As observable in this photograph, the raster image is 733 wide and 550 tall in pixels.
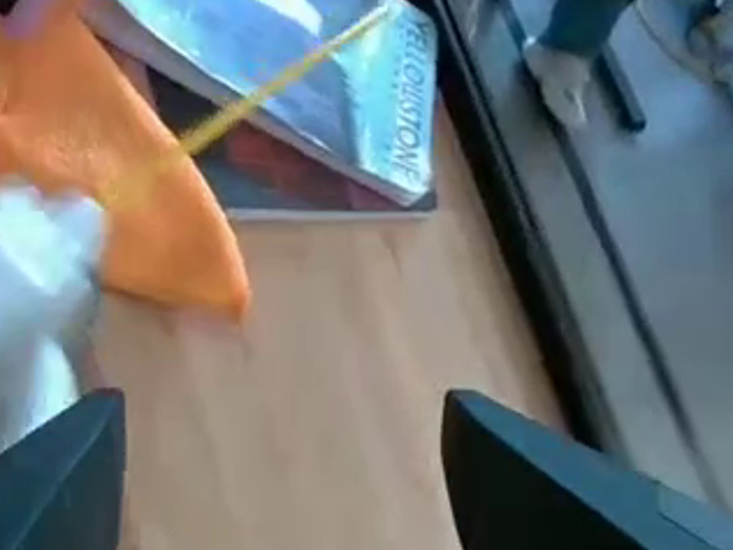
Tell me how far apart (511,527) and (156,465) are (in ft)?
0.79

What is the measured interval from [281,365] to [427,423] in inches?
3.53

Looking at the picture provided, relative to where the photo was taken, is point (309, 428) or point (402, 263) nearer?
point (309, 428)

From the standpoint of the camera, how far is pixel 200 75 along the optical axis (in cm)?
36.9

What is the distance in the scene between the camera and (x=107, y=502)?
0.09m

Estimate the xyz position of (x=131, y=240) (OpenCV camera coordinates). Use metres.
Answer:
(-0.101, -0.015, 0.313)

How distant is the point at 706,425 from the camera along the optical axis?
196.2cm

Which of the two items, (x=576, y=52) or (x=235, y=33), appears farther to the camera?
(x=576, y=52)

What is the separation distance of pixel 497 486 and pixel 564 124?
6.859 feet

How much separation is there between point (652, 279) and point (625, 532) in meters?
2.12

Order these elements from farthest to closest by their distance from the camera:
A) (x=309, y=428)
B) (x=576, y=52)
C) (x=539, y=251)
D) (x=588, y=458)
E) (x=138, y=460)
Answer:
1. (x=576, y=52)
2. (x=539, y=251)
3. (x=309, y=428)
4. (x=138, y=460)
5. (x=588, y=458)

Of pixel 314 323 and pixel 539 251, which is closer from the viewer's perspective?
pixel 314 323

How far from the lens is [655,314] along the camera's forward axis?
202.2 centimetres

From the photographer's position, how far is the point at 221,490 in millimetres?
313

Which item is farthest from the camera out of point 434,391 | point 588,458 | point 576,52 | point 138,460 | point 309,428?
point 576,52

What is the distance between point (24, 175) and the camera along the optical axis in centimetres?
29.1

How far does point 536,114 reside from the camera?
2.06 metres

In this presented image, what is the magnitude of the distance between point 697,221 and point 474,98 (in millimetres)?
2026

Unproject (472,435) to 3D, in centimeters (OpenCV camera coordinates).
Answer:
(1.3, 2.0, 9.7)

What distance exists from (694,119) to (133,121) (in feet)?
8.41

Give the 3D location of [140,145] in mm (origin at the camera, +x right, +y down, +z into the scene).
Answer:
(-101, -58, 326)

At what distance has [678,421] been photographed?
190.4 centimetres

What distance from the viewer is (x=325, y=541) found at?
33.4 cm
